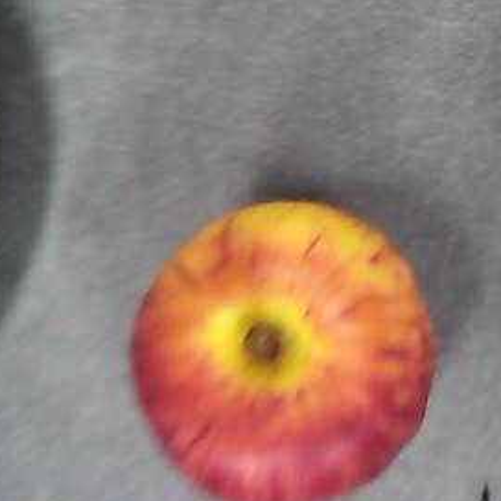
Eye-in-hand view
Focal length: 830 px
teleop here, will the apple at pixel <282, 352> fit between the pads at 0.05 meters open?
[a] No
[b] Yes
Answer: [a] No
Please report the distance between the lens and the apple at pixel <282, 352>.
[a] 0.17 meters
[b] 0.33 meters
Answer: [a] 0.17 meters
